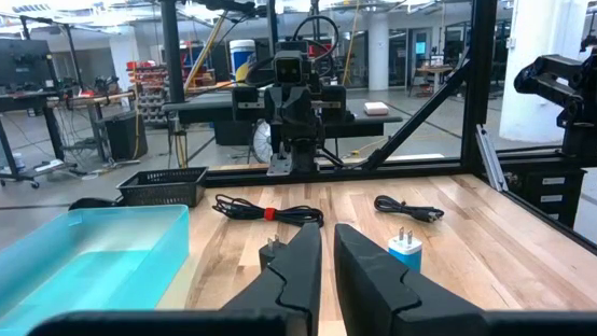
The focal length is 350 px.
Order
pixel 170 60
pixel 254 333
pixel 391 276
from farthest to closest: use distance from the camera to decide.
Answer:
pixel 170 60 > pixel 391 276 > pixel 254 333

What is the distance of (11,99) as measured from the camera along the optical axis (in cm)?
326.9

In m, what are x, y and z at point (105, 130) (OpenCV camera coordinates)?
(-1.999, -0.383, 3.573)

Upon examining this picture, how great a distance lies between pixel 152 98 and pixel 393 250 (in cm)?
412.8

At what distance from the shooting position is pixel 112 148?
3.588 m

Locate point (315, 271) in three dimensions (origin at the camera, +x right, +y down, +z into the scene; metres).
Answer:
(0.003, 0.022, 0.072)

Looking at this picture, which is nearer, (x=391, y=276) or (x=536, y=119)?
(x=391, y=276)

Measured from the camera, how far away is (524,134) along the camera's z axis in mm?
3653

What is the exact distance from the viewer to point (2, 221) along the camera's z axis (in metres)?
2.494

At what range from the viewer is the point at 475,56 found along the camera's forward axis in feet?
2.299

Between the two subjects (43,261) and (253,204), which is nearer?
(43,261)

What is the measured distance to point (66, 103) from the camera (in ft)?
11.615

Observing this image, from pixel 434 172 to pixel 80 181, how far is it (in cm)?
342.9

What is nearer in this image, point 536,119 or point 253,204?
point 253,204

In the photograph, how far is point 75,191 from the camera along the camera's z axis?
9.849 ft

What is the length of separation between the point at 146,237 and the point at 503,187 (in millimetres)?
638

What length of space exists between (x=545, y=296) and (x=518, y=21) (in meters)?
3.962

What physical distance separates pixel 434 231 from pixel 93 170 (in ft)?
12.115

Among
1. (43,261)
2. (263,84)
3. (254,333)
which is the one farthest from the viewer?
(263,84)

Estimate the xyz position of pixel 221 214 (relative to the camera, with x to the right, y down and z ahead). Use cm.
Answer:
(-14.0, 8.5, 63.1)

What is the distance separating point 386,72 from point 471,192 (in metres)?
4.244

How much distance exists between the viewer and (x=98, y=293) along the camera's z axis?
428 mm

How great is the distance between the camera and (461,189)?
0.680m
